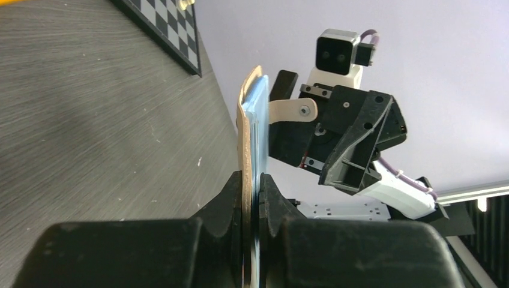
Question: Are my fingertips within 30 cm of the beige closing strap seen at <292, 110>?
Answer: Yes.

